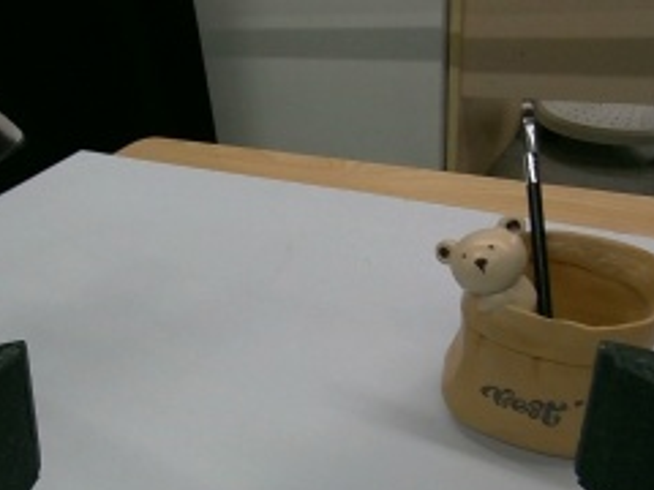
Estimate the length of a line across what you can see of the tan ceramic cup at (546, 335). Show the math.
Physical size ≈ 9.9 cm
Edge pixels: (479, 430), (614, 243)
Size in the image = √((614 - 479)² + (430 - 243)²) = 231 px
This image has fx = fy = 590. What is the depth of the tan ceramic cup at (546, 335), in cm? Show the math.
Depth = focal length × physical size / size in the image = 590 × 9.9 / 231 = 25.3 cm
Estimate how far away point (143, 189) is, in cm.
57.6
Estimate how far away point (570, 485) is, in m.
0.248
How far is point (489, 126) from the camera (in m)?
1.669
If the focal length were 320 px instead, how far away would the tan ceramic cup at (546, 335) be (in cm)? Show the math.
Depth = focal length × physical size / size in the image = 320 × 9.9 / 231 = 13.7 cm
